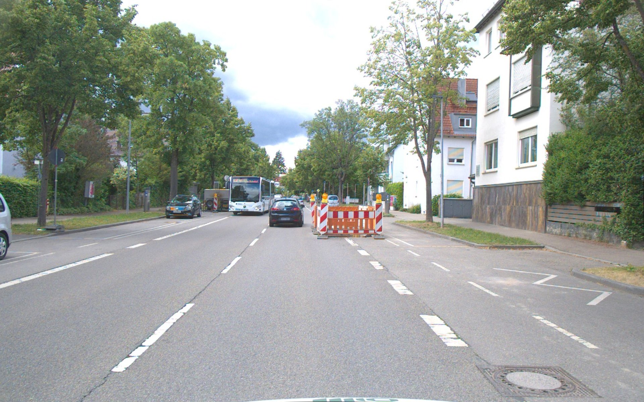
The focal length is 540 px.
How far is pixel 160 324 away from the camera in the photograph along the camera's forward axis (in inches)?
258

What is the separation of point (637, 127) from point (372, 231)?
36.5ft

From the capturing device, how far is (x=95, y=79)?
64.3 feet

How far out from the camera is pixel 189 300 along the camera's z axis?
26.4 ft

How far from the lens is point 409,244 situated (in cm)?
1826

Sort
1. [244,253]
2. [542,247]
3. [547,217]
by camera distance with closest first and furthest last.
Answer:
1. [244,253]
2. [542,247]
3. [547,217]

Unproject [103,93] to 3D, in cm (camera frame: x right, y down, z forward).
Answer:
(-981, -434, 2370)

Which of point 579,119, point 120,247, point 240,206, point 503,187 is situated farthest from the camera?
point 240,206

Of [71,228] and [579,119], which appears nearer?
[579,119]

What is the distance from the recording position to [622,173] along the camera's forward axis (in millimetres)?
16986

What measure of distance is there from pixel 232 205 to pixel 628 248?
39458mm

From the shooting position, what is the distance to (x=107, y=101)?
22552mm

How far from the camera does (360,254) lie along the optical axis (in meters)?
14.9

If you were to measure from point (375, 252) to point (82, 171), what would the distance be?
25.1 m

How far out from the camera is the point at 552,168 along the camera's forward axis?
2092cm

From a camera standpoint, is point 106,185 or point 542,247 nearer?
point 542,247

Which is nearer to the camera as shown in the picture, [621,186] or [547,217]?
[621,186]

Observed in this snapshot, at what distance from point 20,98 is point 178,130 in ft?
70.2

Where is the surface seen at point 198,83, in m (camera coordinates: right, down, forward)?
(-10.02, -8.49, 42.09)

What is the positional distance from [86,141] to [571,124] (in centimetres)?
2668

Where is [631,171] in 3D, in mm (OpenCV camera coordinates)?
(9353, -774, 16649)

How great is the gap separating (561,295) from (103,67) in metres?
17.2

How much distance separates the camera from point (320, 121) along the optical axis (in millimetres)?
78960
